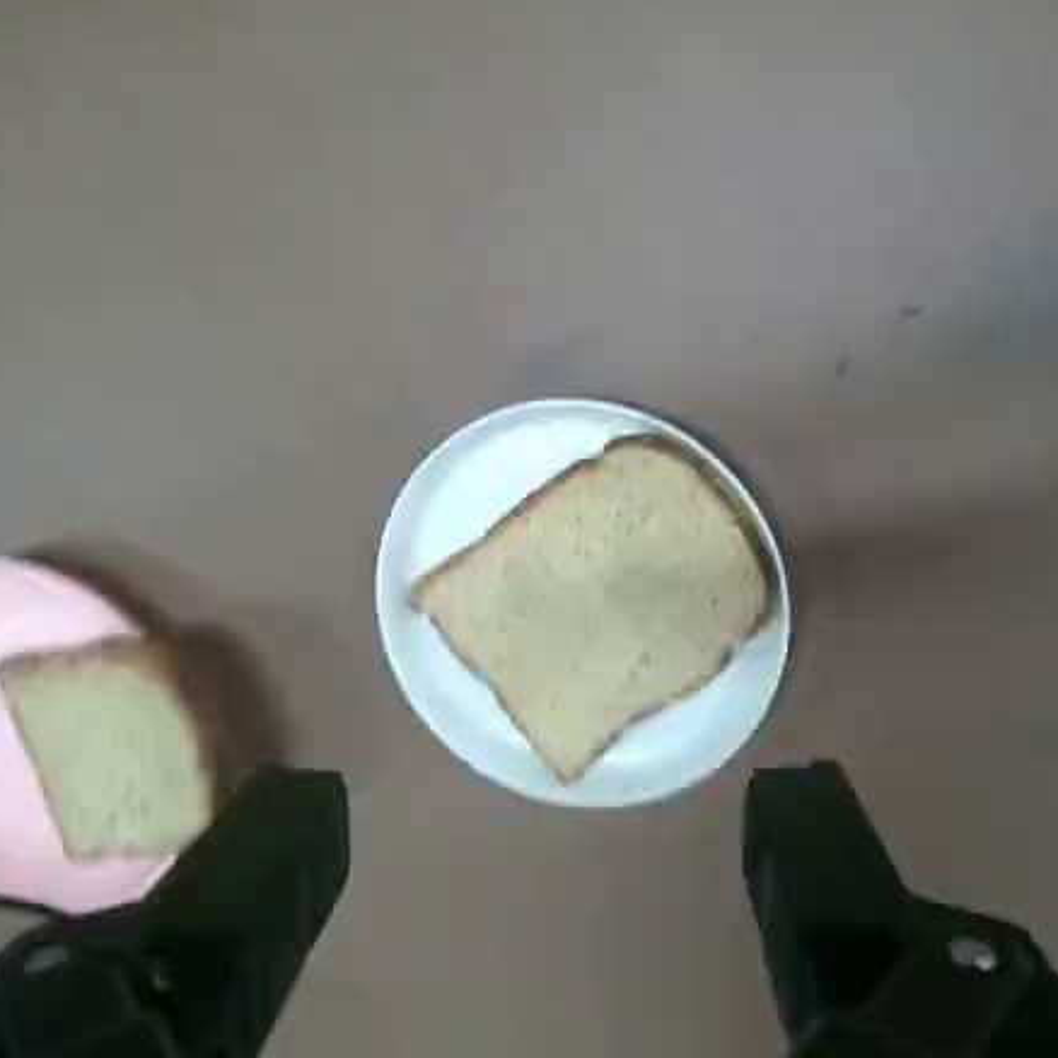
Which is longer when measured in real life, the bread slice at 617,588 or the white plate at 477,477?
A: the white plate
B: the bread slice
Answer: A
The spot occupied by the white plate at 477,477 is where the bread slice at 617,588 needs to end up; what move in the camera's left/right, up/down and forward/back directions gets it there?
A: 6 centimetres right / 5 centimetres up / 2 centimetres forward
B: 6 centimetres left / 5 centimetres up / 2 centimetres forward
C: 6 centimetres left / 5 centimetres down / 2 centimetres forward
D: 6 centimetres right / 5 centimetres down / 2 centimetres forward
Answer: B
